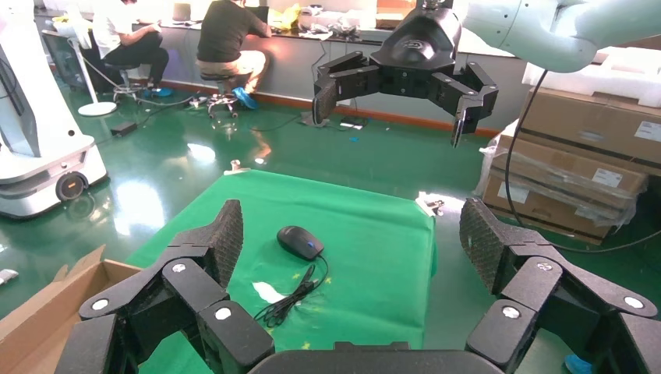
<question>Let me know the depth of the surface at [305, 255]. Answer in centimeters.</question>
<answer>69</answer>
<question>What's the length of the vector from the surface at [616, 224] to the surface at [284, 19]? Answer in centimeters.</question>
<answer>269</answer>
<question>Let me know the depth of the surface at [616, 224]. Answer in centimeters.</question>
<answer>154</answer>
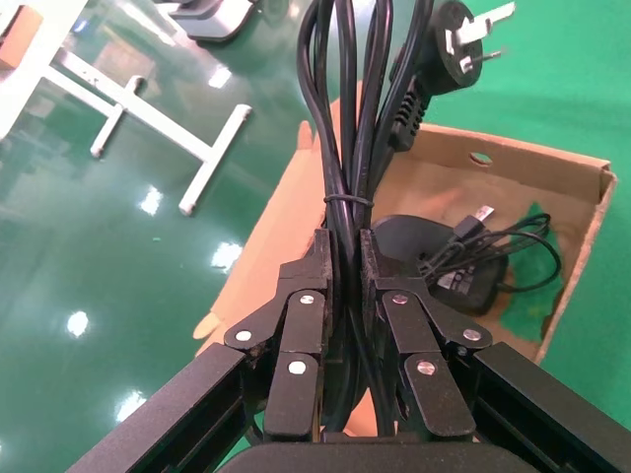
<question>Let me know the depth of the surface at [90, 294]. Answer in centimeters.</question>
<answer>56</answer>
<question>What's the length of the vector from the surface at [580, 194] to the surface at [529, 24]? Answer in centimeters.</question>
<answer>17</answer>
<question>Let me know the depth of the surface at [579, 178]. Answer in centimeters.</question>
<answer>27</answer>
